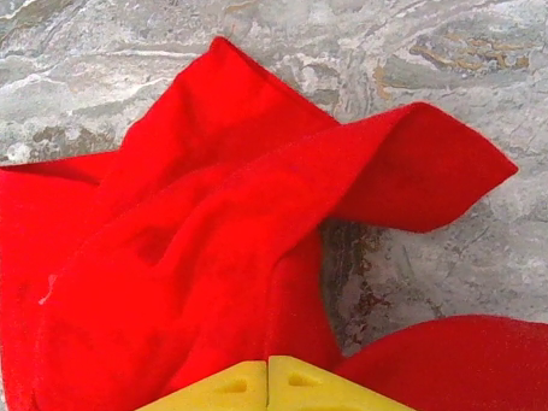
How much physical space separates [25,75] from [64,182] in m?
0.072

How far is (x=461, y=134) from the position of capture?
15.6 cm

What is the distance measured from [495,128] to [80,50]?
20.2cm

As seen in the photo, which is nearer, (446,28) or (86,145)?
(446,28)

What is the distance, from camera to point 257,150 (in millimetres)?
196

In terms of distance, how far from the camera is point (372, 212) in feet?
0.534

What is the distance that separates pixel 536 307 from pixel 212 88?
0.151 metres

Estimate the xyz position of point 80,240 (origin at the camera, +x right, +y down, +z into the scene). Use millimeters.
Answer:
(-93, 17, 221)

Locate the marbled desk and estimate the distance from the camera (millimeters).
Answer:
[19, 23], 259 millimeters

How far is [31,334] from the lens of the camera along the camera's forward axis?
0.233 metres

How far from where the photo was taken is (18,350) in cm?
23.8

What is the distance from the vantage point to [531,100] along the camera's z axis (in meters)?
0.166

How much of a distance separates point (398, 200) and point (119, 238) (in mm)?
107

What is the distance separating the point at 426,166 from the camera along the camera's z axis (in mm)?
156

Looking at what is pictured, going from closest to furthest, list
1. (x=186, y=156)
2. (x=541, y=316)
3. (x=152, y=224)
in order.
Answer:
(x=541, y=316) → (x=152, y=224) → (x=186, y=156)

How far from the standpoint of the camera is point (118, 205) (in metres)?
0.210

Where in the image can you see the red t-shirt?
(212, 277)

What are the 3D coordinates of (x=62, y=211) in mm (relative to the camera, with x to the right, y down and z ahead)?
(-106, 3, 231)

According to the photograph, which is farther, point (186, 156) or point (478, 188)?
point (186, 156)
